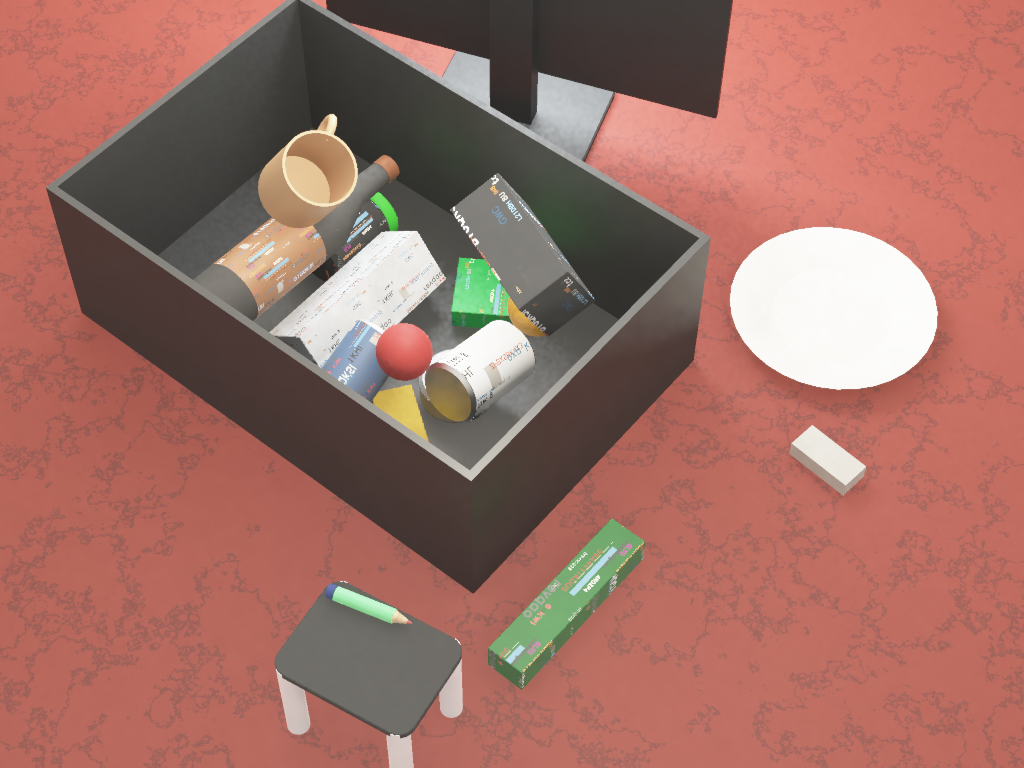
**Question:** Kindly provide the distance between the box at (522, 255) and the mug at (308, 177). (Unit: centimetres)
**Answer:** 30

**Question:** Give the depth of the box at (522, 255) relative to the camera. (Unit: centimetres)
**Answer:** 197

**Question:** What is the depth value of the bottle at (289, 249)? (Unit: centimetres)
**Answer:** 210

**Question:** the depth at the mug at (308, 177)? (Unit: centimetres)
**Answer:** 212

**Question:** What's the distance to the spot at pixel (530, 353) from the camera position? (Unit: centimetres)
**Answer:** 209

**Question:** Is the spot at pixel (370, 664) nearer than 270 centimeters to the camera or not?
**Answer:** yes

**Question:** Give me the depth of the spot at pixel (80, 763). (Unit: centimetres)
**Answer:** 190

**Question:** Distance between the spot at pixel (370, 664) and the spot at pixel (281, 268) please
(Unit: centimetres)
**Answer:** 49

